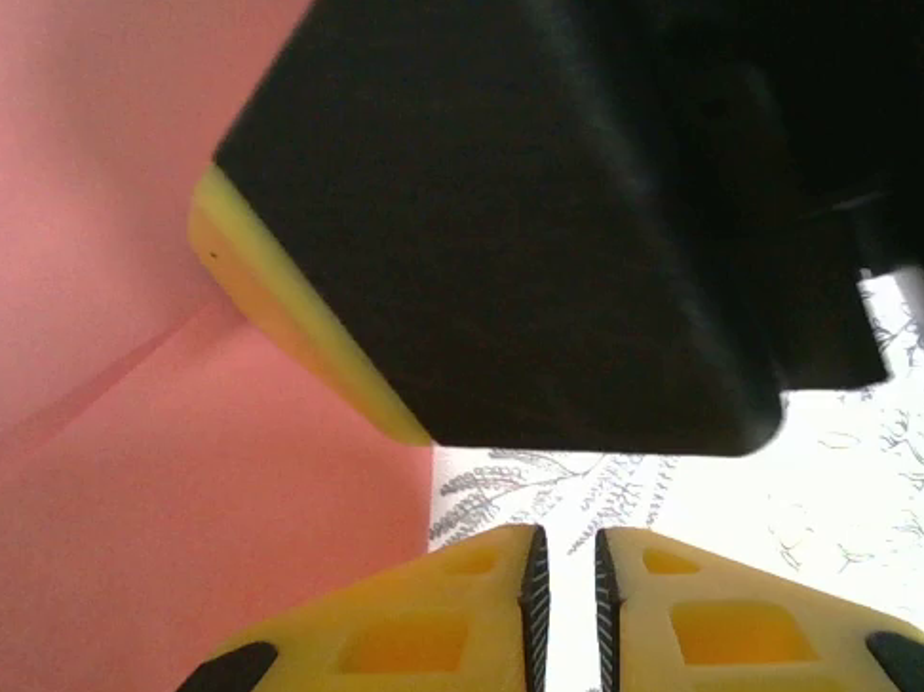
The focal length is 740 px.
The move that takes the tool tip to the sheet located at <96, 211>, in its own frame, is 6.0 centimeters to the left, 4.0 centimeters up and 1.8 centimeters forward.
